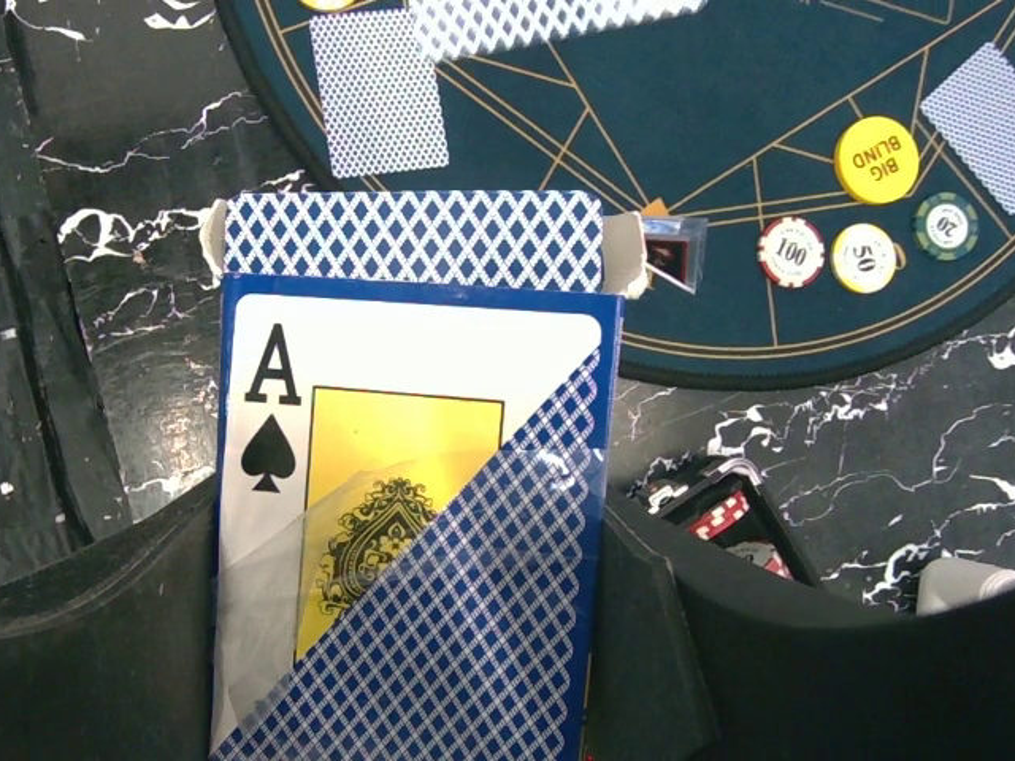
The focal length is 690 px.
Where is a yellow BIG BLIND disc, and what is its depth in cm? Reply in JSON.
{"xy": [874, 149], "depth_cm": 39.4}
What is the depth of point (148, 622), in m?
0.087
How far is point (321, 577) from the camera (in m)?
0.110
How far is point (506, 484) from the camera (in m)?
0.107
